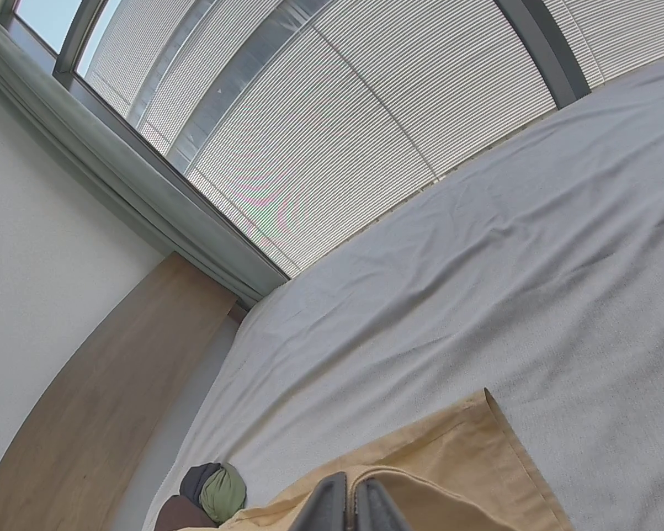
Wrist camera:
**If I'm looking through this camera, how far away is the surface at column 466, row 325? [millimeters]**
about 361mm

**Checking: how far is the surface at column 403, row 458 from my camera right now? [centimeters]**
about 25.9cm

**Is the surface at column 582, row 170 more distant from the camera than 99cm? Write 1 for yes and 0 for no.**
0

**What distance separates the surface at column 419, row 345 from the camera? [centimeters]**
about 40.1cm

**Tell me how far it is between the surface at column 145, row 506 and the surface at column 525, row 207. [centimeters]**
about 132.4cm

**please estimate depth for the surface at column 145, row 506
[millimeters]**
about 626mm

